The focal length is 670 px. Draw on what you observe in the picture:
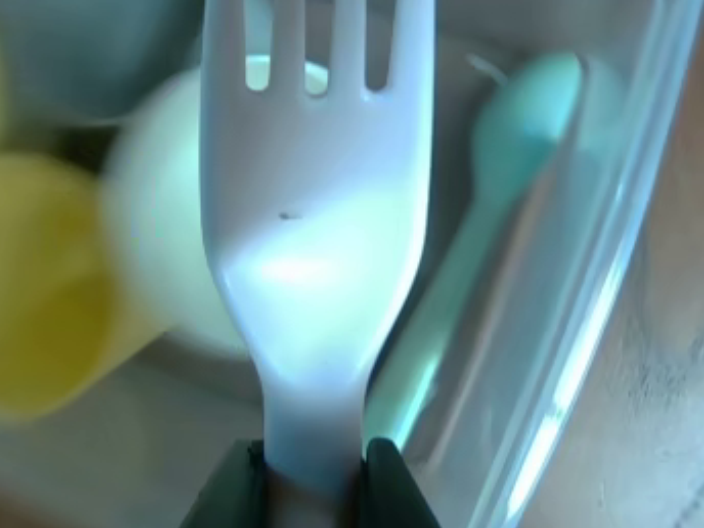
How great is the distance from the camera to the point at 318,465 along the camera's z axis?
8.3 centimetres

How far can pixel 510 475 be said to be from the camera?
9.90 inches

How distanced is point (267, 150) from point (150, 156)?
103 millimetres

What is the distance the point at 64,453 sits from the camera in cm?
27.8

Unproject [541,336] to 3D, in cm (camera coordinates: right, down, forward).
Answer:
(6.8, 2.6, 25.0)

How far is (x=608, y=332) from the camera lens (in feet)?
0.809

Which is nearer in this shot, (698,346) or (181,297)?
(181,297)

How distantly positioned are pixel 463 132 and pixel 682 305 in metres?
0.099

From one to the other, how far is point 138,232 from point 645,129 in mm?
181

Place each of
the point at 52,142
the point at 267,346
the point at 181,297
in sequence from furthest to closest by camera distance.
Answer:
1. the point at 52,142
2. the point at 181,297
3. the point at 267,346

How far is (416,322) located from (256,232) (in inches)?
7.08

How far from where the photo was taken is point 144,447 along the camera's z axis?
273mm

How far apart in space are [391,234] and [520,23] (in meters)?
0.196

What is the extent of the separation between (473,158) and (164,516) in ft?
0.624

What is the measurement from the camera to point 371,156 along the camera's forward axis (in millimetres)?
85

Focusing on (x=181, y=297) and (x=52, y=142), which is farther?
(x=52, y=142)

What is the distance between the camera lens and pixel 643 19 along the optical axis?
0.245 m

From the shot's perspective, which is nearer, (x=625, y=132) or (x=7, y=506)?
(x=625, y=132)

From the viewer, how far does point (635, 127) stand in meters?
0.245

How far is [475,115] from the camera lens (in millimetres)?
253

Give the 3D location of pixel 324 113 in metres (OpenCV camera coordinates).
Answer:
(-0.004, -0.019, 0.085)

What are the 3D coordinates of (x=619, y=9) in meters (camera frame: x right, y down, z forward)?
(0.097, -0.093, 0.246)

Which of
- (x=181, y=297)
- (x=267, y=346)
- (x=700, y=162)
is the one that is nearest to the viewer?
(x=267, y=346)
